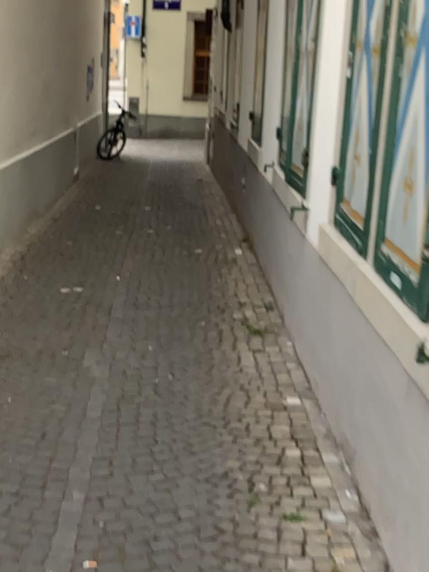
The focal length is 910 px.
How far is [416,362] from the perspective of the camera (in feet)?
8.33

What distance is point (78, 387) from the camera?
4.36 m

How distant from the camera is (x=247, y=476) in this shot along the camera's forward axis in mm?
3437

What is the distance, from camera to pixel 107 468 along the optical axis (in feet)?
11.5

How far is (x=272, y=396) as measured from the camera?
4.33 m

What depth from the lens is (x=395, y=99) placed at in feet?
9.97

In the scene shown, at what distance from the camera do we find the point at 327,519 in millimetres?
3077

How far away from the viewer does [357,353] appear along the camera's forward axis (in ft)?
11.1

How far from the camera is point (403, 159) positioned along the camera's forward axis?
2.89m
